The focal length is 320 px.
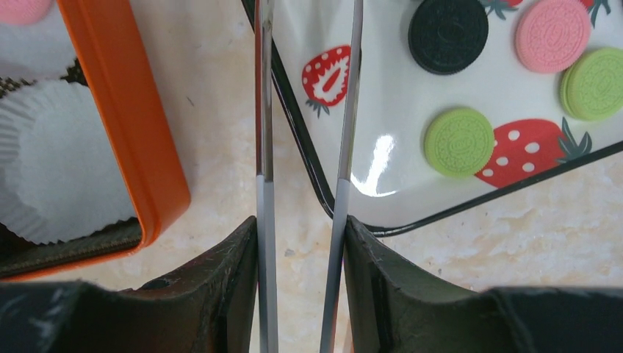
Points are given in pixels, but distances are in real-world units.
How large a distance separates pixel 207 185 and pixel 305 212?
67mm

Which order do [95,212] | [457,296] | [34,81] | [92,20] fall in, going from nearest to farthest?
[457,296] < [92,20] < [34,81] < [95,212]

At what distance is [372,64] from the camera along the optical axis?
0.639 feet

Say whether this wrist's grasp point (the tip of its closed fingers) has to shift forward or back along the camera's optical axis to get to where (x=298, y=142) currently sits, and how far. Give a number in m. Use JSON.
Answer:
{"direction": "forward", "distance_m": 0.041}

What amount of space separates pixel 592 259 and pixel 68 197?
370 mm

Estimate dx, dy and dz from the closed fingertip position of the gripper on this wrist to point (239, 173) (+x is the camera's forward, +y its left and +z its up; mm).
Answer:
(59, 43, 24)

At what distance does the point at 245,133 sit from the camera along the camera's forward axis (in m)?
0.203

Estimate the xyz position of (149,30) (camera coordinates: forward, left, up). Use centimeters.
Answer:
(18.7, 9.7, 8.8)

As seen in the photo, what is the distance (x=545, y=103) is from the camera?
20.6 cm

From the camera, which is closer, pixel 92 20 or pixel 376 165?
pixel 92 20

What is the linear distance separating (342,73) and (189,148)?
4.25 inches

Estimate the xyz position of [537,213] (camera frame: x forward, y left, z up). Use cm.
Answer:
(22.6, -16.2, -2.5)

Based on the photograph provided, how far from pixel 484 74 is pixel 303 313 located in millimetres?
204

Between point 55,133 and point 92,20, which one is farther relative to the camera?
point 55,133

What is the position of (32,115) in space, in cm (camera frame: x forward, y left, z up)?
(18.9, 16.8, 3.8)

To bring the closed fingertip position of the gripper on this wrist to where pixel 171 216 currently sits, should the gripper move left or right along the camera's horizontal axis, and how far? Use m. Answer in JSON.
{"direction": "left", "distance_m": 0.074}

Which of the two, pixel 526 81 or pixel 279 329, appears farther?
pixel 279 329

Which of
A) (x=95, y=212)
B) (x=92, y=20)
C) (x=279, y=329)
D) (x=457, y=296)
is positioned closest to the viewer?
(x=457, y=296)

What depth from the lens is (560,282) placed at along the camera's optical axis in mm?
239

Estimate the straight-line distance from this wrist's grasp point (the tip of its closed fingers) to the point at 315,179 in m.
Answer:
0.051

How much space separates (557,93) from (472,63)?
0.061 metres

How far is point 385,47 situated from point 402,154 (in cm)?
6.7

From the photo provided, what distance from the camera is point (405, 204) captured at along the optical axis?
8.52 inches

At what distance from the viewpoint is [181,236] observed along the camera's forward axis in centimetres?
21.6

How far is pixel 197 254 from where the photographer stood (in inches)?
8.62

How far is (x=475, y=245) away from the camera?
0.228 meters

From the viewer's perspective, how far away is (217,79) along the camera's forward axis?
0.640 ft
